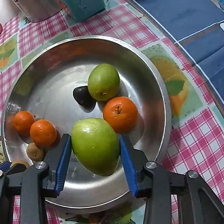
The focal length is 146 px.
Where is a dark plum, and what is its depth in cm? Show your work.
Pixel: (83, 96)
Edge pixels: (77, 87), (90, 108)
Size in the image = sqrt((90 - 77)^2 + (108 - 87)^2) = 25 px
Real size ≈ 3.3 cm
Depth = focal length * real size / size in the image = 146 * 3.3 / 25 = 19.3 cm
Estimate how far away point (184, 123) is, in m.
0.15
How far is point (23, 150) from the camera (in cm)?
19.1
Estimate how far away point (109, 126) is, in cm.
11.3
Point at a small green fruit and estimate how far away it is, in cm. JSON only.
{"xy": [103, 82], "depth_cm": 15.8}
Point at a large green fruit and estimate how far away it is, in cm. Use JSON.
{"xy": [96, 146], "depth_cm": 10.2}
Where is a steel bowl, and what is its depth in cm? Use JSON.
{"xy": [47, 60], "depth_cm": 21.5}
